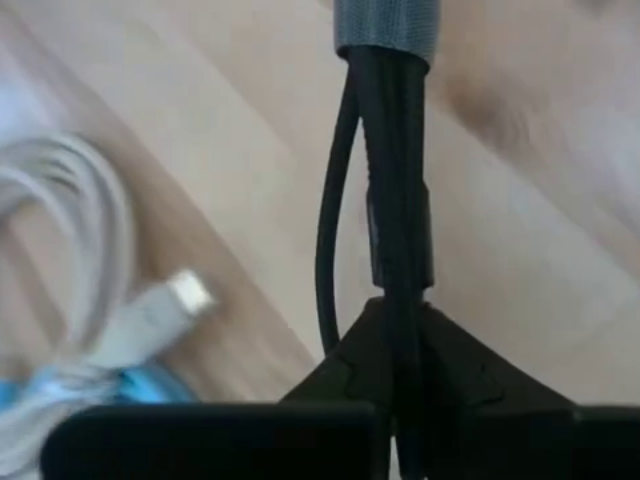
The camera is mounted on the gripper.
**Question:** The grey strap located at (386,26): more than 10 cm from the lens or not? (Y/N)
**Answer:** N.

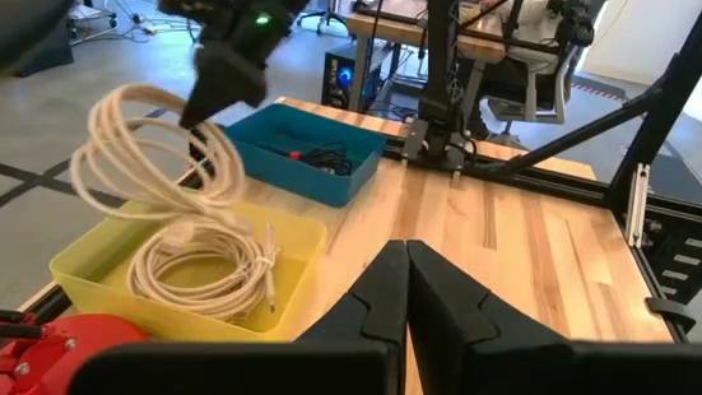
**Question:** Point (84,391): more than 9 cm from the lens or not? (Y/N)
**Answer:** N.

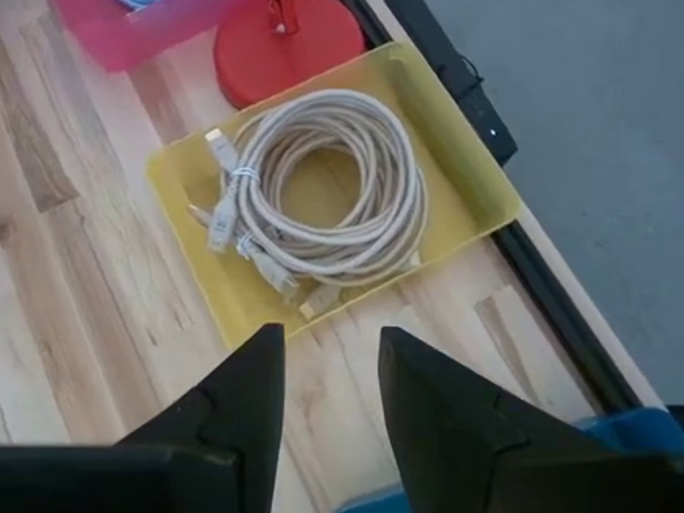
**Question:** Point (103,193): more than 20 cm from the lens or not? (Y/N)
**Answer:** Y.

